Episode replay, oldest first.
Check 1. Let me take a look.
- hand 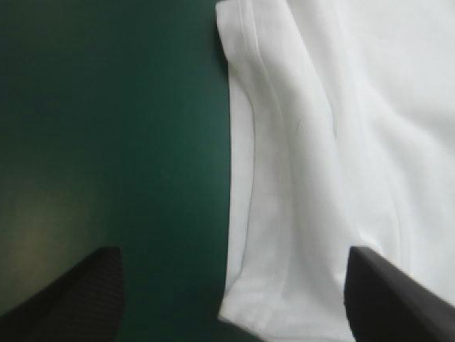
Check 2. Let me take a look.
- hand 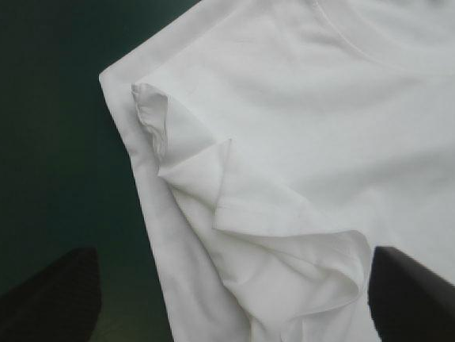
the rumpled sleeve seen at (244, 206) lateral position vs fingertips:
0.7 cm to the right.
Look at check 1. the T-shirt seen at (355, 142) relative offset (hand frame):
6.2 cm to the right, 1.4 cm up and 9.1 cm forward.
